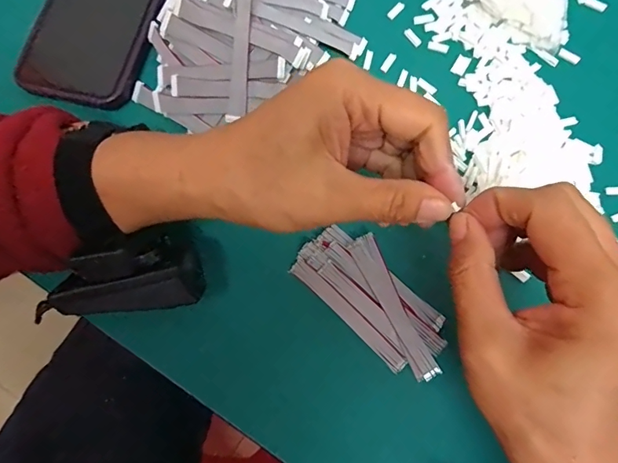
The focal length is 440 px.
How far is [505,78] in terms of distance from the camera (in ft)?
0.93

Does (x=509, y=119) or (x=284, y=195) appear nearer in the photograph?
(x=284, y=195)

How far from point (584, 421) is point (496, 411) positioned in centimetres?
3.0

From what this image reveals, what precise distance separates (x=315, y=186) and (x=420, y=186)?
45 millimetres

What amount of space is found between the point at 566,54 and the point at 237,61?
0.722 feet

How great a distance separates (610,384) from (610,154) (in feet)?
0.60

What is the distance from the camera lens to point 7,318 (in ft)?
3.62

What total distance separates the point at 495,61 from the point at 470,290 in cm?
19.1

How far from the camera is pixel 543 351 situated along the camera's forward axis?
0.491 feet

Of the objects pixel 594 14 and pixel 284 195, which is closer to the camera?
pixel 284 195

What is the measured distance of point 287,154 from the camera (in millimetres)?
177

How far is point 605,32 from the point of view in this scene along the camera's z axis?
0.29 meters

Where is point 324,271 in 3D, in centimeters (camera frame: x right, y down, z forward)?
(1.0, 2.4, 25.9)

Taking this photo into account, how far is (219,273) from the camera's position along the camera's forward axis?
0.28 metres

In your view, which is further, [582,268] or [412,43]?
[412,43]

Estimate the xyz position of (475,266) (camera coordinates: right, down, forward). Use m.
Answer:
(0.067, 0.014, 0.172)

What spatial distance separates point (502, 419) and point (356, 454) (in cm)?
14.1

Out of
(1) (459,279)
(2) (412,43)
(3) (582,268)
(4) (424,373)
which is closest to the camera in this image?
(3) (582,268)

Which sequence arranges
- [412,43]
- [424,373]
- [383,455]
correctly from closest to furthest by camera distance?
[424,373]
[383,455]
[412,43]

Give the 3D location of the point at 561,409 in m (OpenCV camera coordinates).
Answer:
(0.090, 0.063, 0.149)

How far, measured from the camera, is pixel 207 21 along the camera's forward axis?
0.28 metres

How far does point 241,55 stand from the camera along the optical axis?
0.28 metres

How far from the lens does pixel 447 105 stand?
0.938ft
